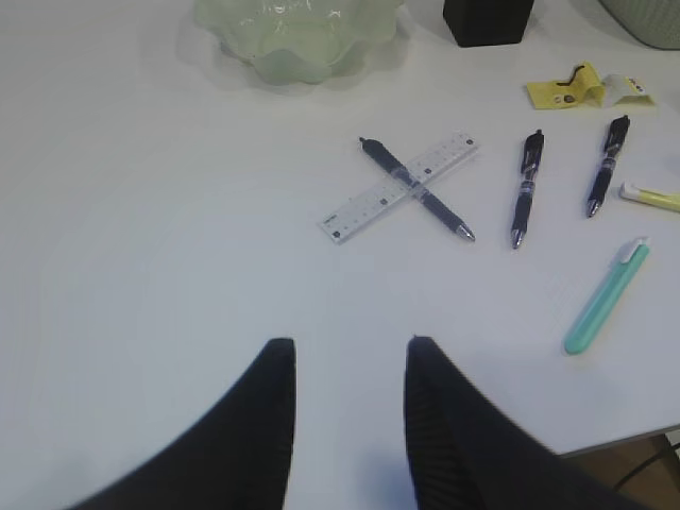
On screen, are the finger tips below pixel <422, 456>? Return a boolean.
false

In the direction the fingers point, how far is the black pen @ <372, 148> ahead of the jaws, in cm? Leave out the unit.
37.3

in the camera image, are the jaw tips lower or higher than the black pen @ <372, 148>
lower

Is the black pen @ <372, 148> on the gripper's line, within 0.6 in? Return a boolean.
false

